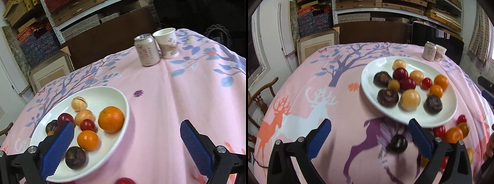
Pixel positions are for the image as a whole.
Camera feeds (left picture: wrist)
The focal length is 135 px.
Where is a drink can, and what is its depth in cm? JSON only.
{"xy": [147, 53], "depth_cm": 38.6}
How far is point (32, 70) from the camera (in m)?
1.269
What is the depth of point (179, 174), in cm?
13.2
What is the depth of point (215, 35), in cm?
92.9
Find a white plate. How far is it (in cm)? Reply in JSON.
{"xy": [107, 143], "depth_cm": 21.5}
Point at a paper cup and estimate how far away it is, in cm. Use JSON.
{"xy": [167, 42], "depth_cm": 36.7}
